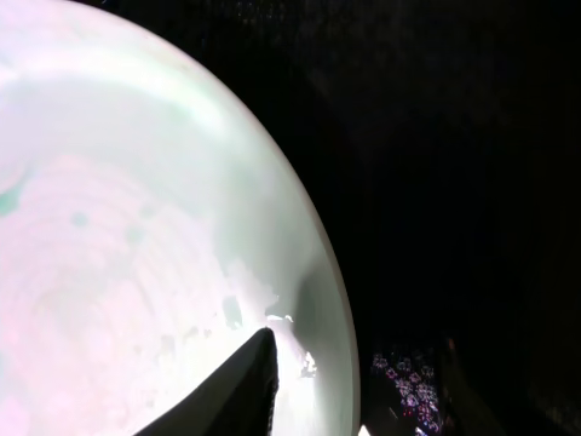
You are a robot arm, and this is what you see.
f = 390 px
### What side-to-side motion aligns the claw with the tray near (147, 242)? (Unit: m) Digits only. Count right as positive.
-0.061

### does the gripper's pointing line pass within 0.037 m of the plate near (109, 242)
Nope

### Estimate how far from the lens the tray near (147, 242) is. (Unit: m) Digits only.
0.119

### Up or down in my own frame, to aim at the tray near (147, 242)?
up

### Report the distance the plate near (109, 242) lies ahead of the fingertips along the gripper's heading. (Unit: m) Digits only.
0.035

